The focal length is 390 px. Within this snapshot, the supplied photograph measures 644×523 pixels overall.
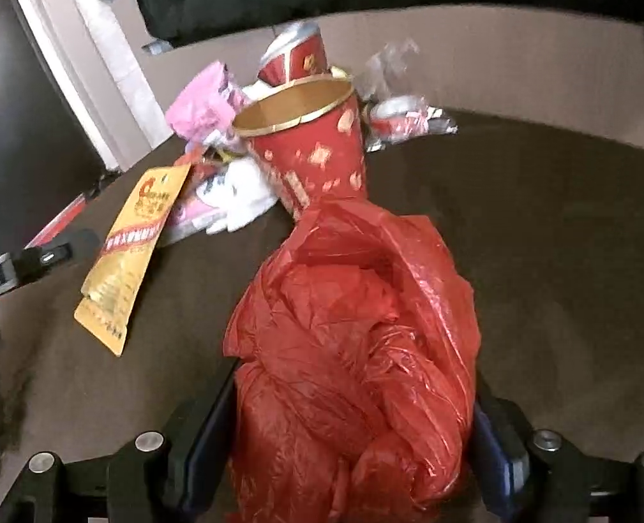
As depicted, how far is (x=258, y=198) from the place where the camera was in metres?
0.270

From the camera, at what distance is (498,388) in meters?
0.143

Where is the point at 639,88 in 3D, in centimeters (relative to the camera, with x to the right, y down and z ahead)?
(20.6, -11.5, 17.6)

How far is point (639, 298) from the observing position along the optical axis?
0.461 ft

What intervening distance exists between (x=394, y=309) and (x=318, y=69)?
0.680ft

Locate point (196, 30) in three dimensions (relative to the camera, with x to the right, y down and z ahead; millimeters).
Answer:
(-182, -323, 466)

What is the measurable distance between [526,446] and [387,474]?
3.2cm

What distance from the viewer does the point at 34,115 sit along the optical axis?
61.51 inches

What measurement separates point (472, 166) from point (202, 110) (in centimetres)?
18.7

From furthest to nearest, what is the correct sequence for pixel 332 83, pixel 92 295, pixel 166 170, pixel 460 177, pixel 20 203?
pixel 20 203 > pixel 166 170 > pixel 92 295 > pixel 460 177 > pixel 332 83

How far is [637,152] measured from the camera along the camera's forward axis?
201 mm

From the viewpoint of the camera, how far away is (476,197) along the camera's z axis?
0.732 ft

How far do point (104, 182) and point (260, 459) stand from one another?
2.076m

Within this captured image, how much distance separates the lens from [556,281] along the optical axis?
166 mm

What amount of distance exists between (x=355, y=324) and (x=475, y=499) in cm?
8.6

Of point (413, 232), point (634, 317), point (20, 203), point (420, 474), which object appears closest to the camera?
point (420, 474)

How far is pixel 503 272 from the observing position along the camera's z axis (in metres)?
0.180

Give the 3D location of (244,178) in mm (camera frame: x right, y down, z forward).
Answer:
(-57, -60, 278)

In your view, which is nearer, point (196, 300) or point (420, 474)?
point (420, 474)

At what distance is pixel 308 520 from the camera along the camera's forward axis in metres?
0.080

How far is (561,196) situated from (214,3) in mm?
433

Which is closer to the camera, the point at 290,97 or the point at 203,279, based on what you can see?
the point at 290,97

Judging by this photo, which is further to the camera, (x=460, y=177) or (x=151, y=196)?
(x=151, y=196)
